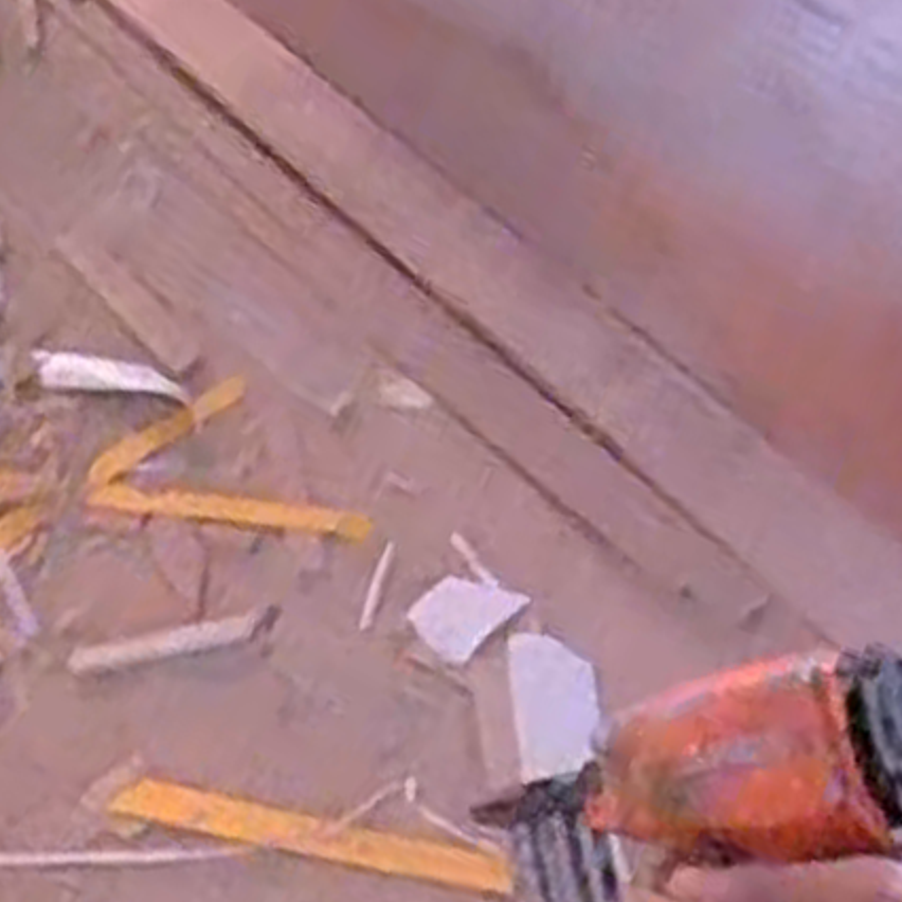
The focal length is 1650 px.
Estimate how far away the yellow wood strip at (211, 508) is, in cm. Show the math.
Endpoints: (86, 494), (371, 528)
True size ≈ 29.3 cm
Size in pixels = √((371 − 86)² + (528 − 494)²) = 287 px
Depth = focal length × true size / size in pixels = 1650 × 29.3 / 287 = 168.4 cm
